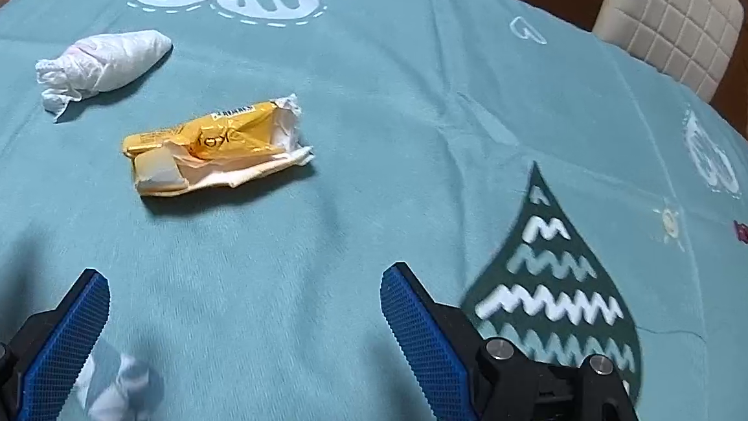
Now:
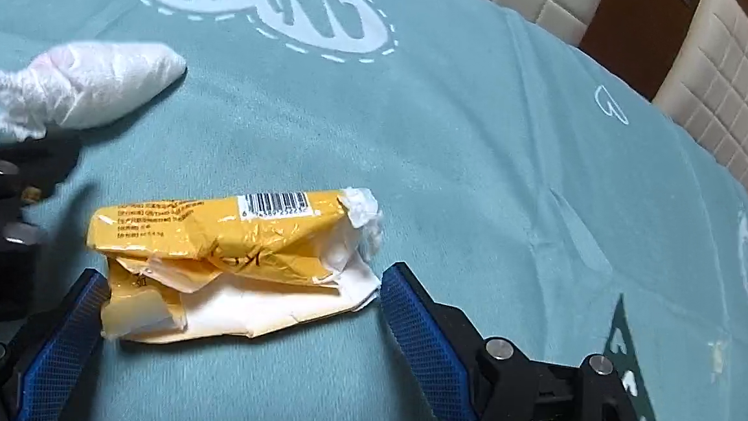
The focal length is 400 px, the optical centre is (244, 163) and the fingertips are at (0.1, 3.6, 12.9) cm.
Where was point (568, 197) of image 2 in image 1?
[476, 96]
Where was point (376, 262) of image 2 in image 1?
[313, 143]
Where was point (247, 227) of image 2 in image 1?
[218, 122]
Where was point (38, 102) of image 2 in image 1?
[76, 75]
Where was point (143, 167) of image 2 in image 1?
[153, 108]
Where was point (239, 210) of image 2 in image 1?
[212, 115]
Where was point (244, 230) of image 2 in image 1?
[216, 124]
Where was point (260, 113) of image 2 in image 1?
[227, 66]
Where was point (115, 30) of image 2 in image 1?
[114, 27]
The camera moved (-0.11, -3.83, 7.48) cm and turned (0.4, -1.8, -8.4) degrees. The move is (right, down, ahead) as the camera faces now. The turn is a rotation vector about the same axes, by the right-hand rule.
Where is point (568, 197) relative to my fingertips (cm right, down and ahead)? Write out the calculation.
Match in image 1: (476, 96)
Lens distortion: too large to triangulate
Depth by eye ≈ 16.1 cm
Right of the camera ≈ 17.4 cm
Down from the camera ≈ 1.8 cm
From the fingertips = (right, down, depth) - fingertips = (17.4, 1.8, 16.1) - (0.1, 3.6, 12.9) = (17.3, -1.8, 3.2) cm
If I closed now, would that point be between the fingertips? no
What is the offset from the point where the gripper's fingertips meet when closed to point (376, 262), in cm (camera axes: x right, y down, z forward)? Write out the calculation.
Match in image 1: (313, 143)
Lens distortion: small
Without the rotation = (313, 143) rotated by (-0.4, 1.8, 8.4) degrees = (328, 157)
Shift in y = 157 - 262 = -105 px
Pixels from centre = 157 - 163 = -6 px
Depth = (focal length · move down - pixels from centre · move ahead) / shift = (400 · (-3.83) - (-6) · 7.48) / (-105) = (-1532 - (-44.88)) / (-105) = -1487.12 / (-105) = 14.2 cm
Right of the camera ≈ 5.0 cm
Down from the camera ≈ 3.8 cm
From the fingertips = (right, down, depth) - fingertips = (5.0, 3.8, 14.2) - (0.1, 3.6, 12.9) = (4.9, 0.2, 1.3) cm
If I closed now, would that point be between the fingertips? maybe
